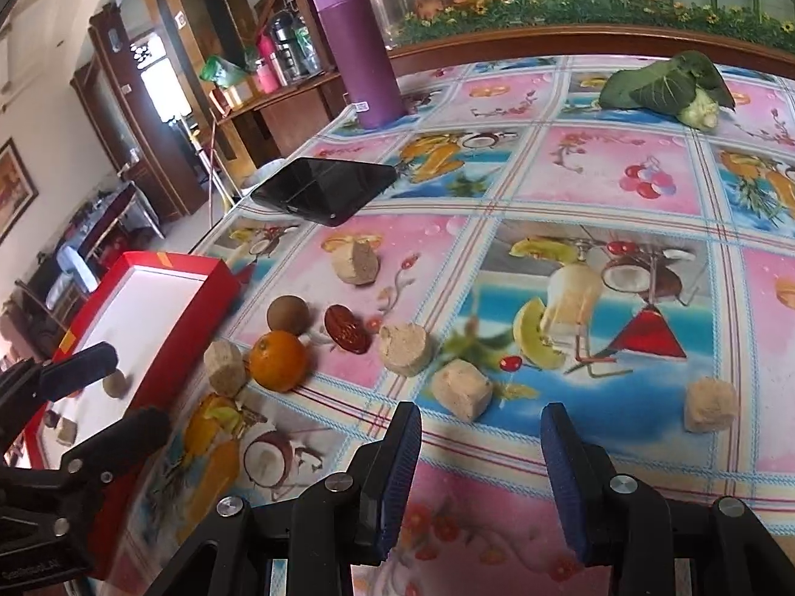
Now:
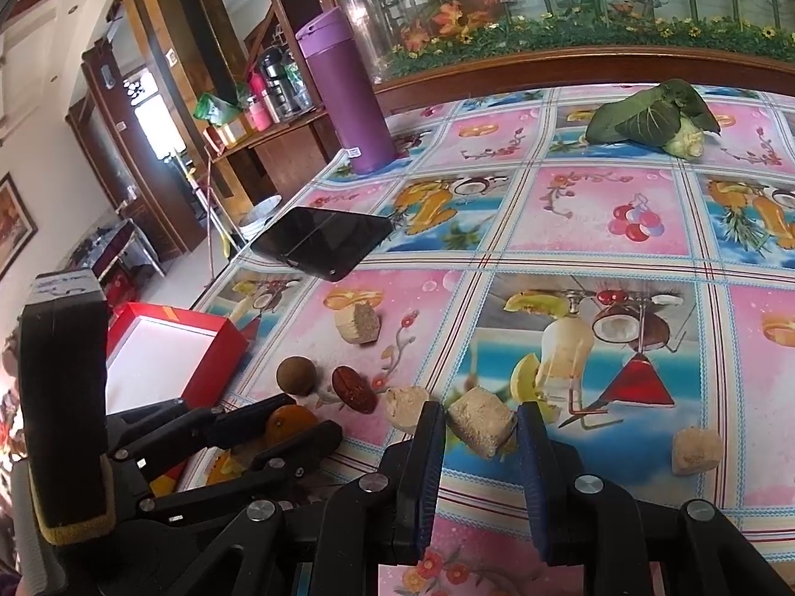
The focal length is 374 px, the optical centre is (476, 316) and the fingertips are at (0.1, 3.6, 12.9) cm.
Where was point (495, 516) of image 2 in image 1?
[491, 466]
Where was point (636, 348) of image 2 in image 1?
[647, 299]
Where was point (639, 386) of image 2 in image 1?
[649, 337]
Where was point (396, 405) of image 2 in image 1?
[391, 343]
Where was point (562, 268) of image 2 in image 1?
[571, 218]
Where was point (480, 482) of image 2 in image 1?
[476, 428]
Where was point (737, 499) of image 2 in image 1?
[751, 463]
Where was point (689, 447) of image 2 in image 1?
[702, 398]
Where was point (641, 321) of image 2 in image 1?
[652, 272]
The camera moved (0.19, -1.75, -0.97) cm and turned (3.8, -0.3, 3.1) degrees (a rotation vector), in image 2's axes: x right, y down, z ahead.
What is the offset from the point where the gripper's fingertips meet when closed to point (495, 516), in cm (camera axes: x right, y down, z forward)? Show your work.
In image 1: (491, 466)
Lens distortion: too large to triangulate
Depth by eye: about 13.7 cm
Right of the camera: about 0.8 cm
Down from the camera: about 8.1 cm
Offset = (right, down, depth) - fingertips = (0.8, 8.1, 13.7) - (0.1, 3.6, 12.9) = (0.7, 4.5, 0.8) cm
Is that point where the fingertips would close? no
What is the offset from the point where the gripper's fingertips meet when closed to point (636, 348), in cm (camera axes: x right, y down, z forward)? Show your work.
In image 1: (647, 299)
Lens distortion: too large to triangulate
Depth by eye: about 17.4 cm
Right of the camera: about 8.0 cm
Down from the camera: about 1.6 cm
Offset = (right, down, depth) - fingertips = (8.0, 1.6, 17.4) - (0.1, 3.6, 12.9) = (7.9, -2.0, 4.5) cm
Is that point where the fingertips would close? no
